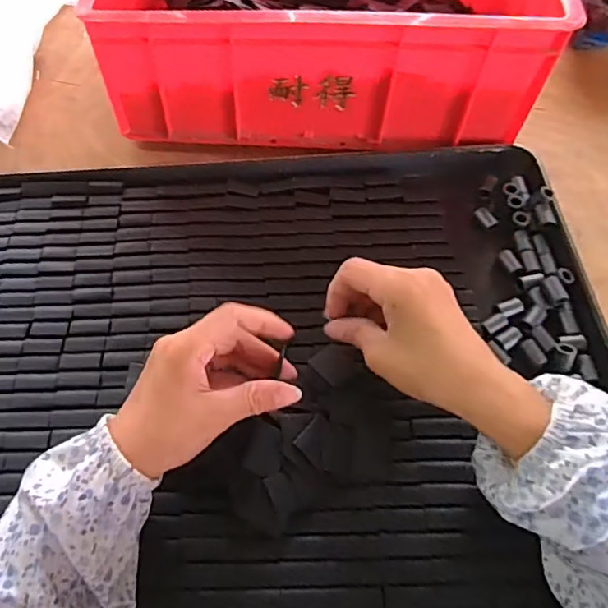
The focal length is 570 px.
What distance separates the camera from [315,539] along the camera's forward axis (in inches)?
15.22

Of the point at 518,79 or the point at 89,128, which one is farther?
the point at 89,128

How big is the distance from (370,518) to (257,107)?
0.364 meters

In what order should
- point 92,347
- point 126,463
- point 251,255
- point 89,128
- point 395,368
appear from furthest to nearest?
1. point 89,128
2. point 251,255
3. point 92,347
4. point 395,368
5. point 126,463

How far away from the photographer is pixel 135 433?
0.327m

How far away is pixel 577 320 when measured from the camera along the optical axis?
18.80 inches

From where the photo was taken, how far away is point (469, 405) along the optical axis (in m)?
0.344

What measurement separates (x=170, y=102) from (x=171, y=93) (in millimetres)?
11

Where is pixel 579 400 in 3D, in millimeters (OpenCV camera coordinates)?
(152, 53, 347)

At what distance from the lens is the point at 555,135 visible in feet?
1.942

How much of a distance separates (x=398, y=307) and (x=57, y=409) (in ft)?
0.869

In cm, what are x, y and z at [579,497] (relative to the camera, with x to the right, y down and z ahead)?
(14.3, 10.1, 32.9)

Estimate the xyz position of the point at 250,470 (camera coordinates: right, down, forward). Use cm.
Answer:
(-3.9, 11.2, 39.4)

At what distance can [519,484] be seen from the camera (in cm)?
33.8

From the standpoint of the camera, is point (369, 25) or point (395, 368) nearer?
point (395, 368)

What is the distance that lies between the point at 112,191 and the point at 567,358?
1.345 ft

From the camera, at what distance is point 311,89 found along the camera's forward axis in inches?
20.08

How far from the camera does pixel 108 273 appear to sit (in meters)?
0.475

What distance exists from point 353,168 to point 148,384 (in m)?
0.302

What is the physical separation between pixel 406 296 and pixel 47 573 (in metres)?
0.257

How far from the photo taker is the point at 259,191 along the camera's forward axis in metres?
0.525

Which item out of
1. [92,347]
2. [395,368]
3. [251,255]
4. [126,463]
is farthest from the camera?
[251,255]

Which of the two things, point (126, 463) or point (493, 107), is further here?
point (493, 107)
